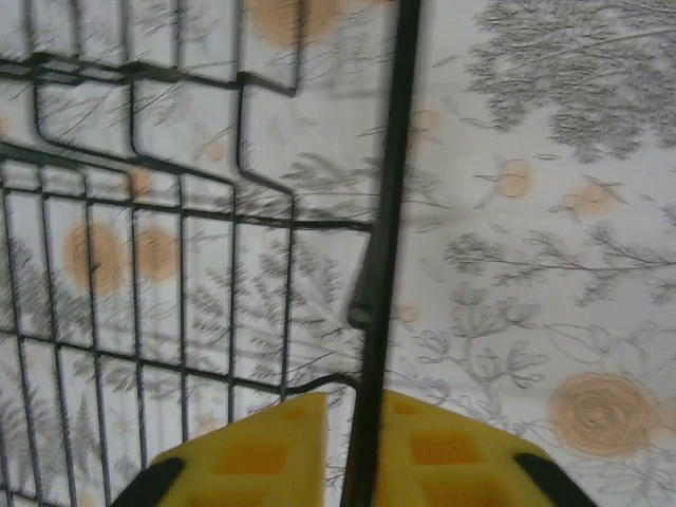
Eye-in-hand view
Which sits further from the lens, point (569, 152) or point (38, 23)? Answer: point (38, 23)
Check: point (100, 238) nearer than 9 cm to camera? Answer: no
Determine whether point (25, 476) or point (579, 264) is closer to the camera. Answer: point (579, 264)
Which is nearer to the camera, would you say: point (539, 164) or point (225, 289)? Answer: point (539, 164)
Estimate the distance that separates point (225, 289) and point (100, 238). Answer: 7.9 cm
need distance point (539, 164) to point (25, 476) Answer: 36.8 cm
